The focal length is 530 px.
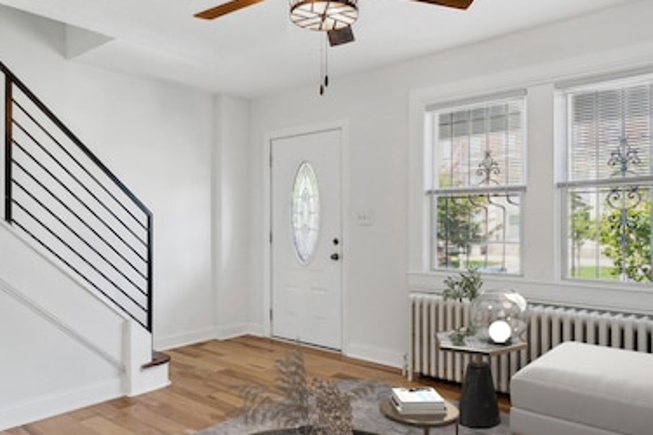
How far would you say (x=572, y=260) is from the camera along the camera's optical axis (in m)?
3.80

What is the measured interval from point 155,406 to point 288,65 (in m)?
3.01

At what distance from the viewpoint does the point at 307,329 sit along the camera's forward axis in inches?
213

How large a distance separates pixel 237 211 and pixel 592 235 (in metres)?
3.60

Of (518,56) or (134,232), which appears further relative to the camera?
(134,232)

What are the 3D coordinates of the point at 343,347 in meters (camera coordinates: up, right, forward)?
(-1.25, 0.16, 5.02)

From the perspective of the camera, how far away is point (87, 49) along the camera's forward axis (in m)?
4.26

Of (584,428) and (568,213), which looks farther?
(568,213)

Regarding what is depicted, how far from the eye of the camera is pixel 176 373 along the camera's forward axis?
4.37 m

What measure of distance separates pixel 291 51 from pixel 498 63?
162cm

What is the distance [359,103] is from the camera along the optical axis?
4.97 meters

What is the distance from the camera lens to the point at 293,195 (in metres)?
5.60

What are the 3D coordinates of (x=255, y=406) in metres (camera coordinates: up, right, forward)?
(-0.67, -0.25, 1.83)

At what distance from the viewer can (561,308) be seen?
3701 millimetres

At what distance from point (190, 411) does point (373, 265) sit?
6.78 ft

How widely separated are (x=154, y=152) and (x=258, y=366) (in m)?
2.33

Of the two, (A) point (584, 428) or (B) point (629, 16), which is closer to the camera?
(A) point (584, 428)

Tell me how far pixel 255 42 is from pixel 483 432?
10.5 feet

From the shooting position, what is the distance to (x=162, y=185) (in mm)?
5274

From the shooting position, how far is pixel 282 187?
18.6 feet

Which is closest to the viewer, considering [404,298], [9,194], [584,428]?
[584,428]

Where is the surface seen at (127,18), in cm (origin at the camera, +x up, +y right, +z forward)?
(135, -135, 358)

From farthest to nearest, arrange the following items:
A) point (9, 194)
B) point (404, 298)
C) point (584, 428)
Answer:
point (404, 298) → point (9, 194) → point (584, 428)
